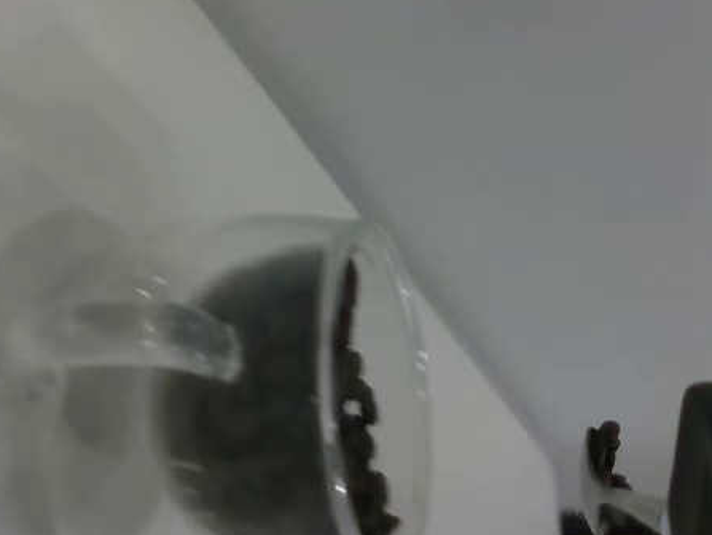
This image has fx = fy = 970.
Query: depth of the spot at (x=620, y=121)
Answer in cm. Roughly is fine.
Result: 44
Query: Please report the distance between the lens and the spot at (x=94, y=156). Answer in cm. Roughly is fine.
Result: 27
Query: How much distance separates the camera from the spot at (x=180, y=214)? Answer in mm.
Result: 318
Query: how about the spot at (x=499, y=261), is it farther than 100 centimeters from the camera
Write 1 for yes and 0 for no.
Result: 0
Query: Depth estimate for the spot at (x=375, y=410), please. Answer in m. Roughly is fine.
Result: 0.24
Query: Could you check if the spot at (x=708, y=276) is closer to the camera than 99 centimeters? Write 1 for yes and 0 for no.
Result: 1
